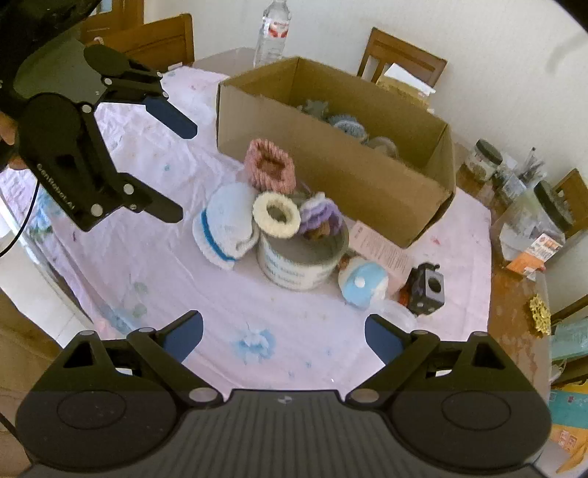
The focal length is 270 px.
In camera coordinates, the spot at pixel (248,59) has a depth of 62 centimetres.
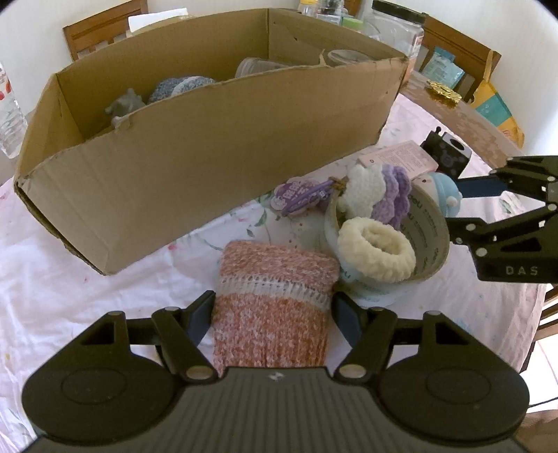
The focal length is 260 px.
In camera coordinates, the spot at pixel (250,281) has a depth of 14 centimetres.
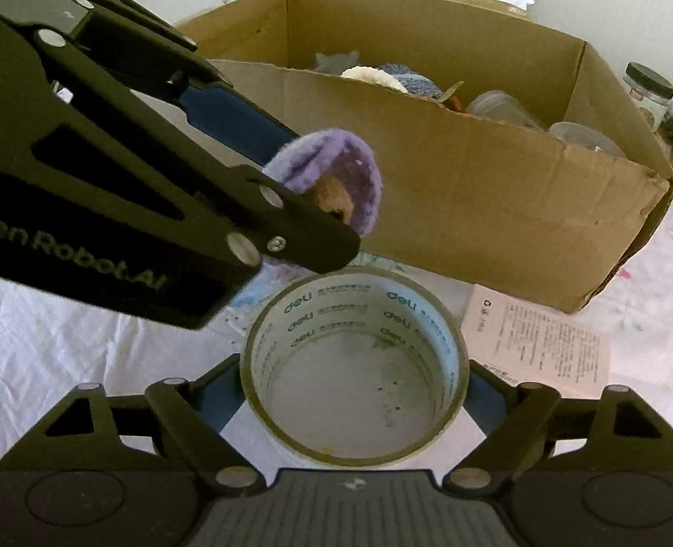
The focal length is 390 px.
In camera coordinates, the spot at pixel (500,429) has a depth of 7 centimetres.
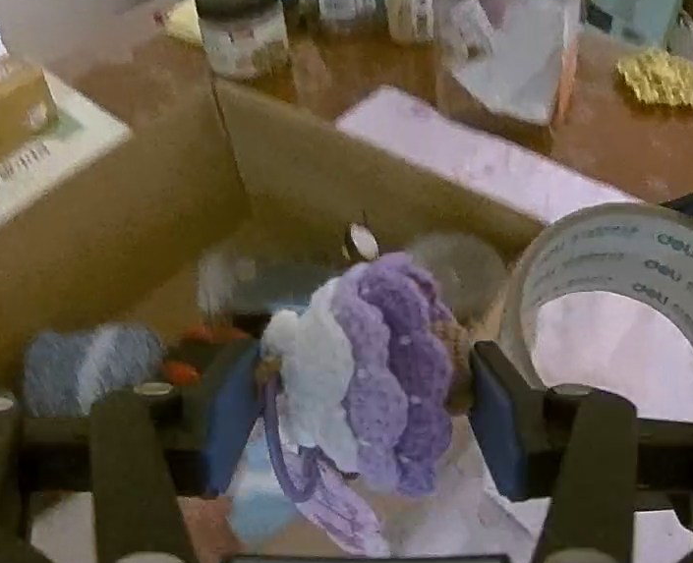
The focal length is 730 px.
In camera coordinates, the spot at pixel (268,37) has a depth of 57 centimetres.
